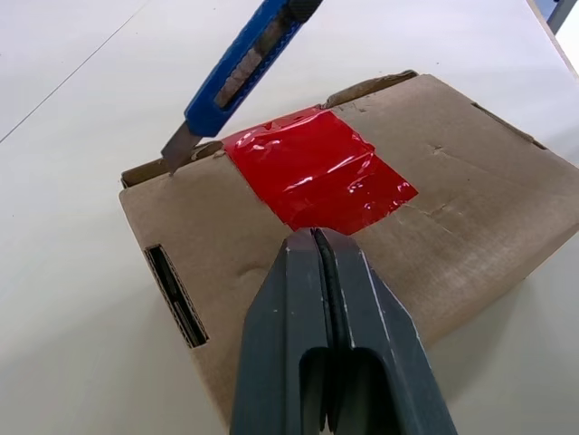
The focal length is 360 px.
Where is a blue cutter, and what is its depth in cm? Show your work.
Pixel: (238, 74)
Opposite edges: (218, 63), (251, 90)
Size in pixels = sqrt((251 - 218)^2 + (90 - 63)^2) = 43 px
Actual size: about 1.3 cm
Distance = focal length * actual size / size in pixels = 360 * 1.3 / 43 = 10.9 cm
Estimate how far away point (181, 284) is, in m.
0.100
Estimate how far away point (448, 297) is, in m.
0.097
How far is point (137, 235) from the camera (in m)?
0.112
